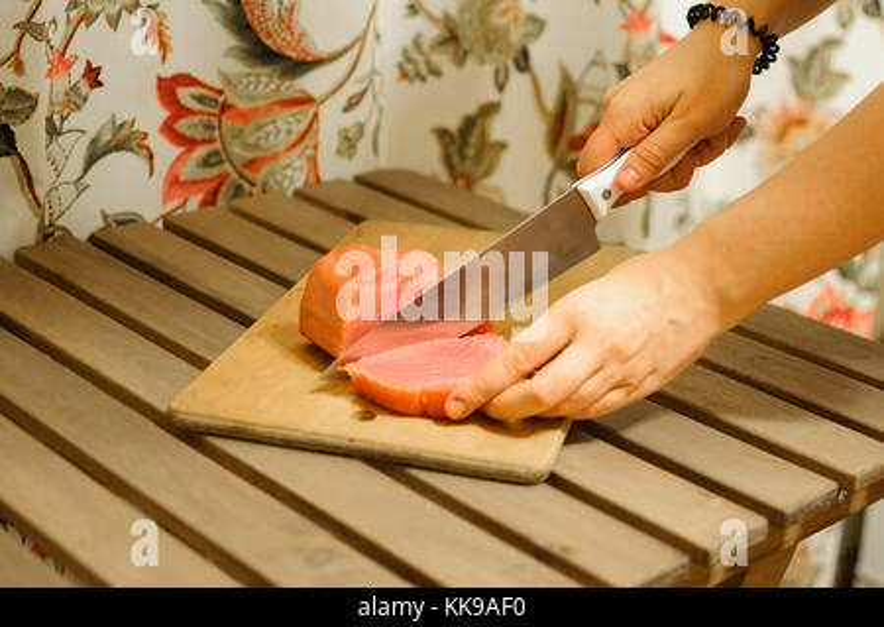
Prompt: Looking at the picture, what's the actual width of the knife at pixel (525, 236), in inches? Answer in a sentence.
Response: The true width of the knife at pixel (525, 236) is 1.5 in.

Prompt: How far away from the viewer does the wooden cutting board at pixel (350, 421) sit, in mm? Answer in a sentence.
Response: The depth of the wooden cutting board at pixel (350, 421) is 1129 mm.

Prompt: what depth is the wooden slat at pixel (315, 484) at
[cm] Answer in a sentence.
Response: The range from the camera to the wooden slat at pixel (315, 484) is 108.1 cm.

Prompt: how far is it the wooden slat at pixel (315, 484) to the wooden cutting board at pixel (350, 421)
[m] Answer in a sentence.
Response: The wooden slat at pixel (315, 484) and the wooden cutting board at pixel (350, 421) are 0.062 m apart.

